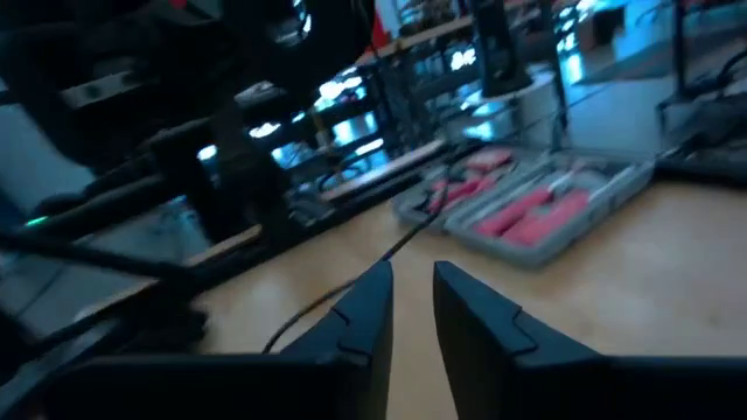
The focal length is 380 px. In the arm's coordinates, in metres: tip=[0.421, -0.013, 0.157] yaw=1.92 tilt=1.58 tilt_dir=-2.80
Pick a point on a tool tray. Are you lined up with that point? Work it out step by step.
Tool tray: at (600, 180)
Where the gripper would land, going straight down: below the picture
Gap right in the picture ≈ 0.194 m
Gap up in the picture ≈ 0.291 m
Picture right, in the arm's axes = (cos(yaw), sin(yaw)) = (cos(1.92), sin(1.92)) = (-0.342, 0.940)
Picture up, in the arm's axes = (-sin(yaw), cos(yaw)) = (-0.940, -0.342)
Move = gap right × picture right + gap up × picture up = 0.194 × (-0.342, 0.940) + 0.291 × (-0.940, -0.342) = (-0.340, 0.083) m
Target = tip + move = (0.421, -0.013) + (-0.340, 0.083) = (0.081, 0.070) m
Length of the move = √((-0.340)² + 0.083²) = 0.350 m
Lined up (within 0.02 m)? 0.350 ≥ 0.02, so no
